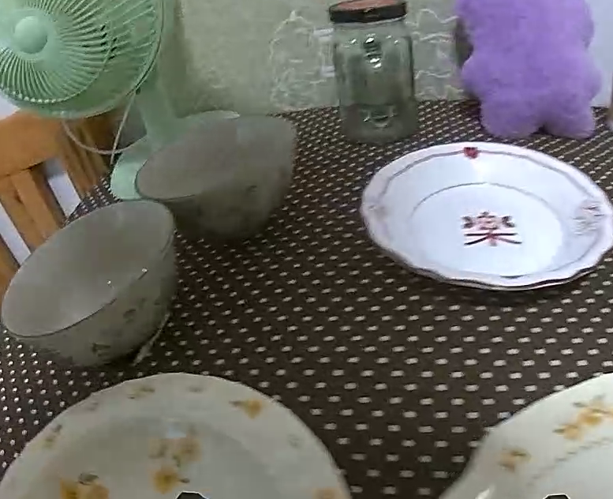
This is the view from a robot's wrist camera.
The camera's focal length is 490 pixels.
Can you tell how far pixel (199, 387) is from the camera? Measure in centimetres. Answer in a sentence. Along the camera's viewing axis, pixel (199, 387) is 23.3 centimetres out.
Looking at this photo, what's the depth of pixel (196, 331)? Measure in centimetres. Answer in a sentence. The distance between the lens and pixel (196, 331) is 31.3 centimetres.
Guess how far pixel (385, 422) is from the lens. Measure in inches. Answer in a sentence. Pixel (385, 422) lies at roughly 9.1 inches from the camera.
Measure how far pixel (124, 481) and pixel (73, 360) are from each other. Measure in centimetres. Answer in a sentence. The Euclidean distance from pixel (124, 481) to pixel (73, 360) measures 7.9 centimetres.
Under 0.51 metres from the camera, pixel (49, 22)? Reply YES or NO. YES
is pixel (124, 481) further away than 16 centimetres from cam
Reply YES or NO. YES
